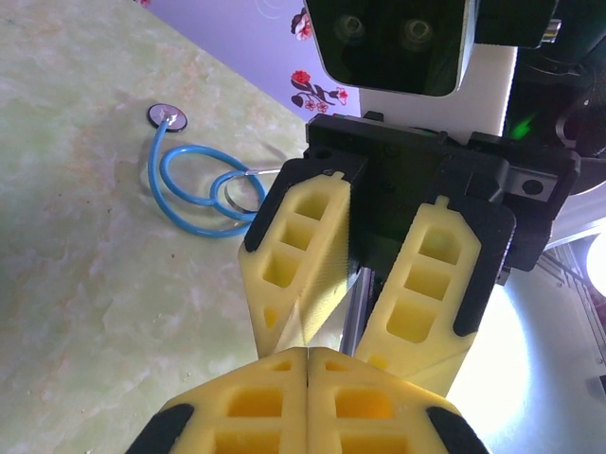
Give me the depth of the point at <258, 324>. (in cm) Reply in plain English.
Close to 10.4 cm.

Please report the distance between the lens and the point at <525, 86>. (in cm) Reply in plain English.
Maybe 17.5 cm.

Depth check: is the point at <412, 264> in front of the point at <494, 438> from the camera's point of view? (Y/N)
Y

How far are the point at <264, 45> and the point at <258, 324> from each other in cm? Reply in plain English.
61.1 cm

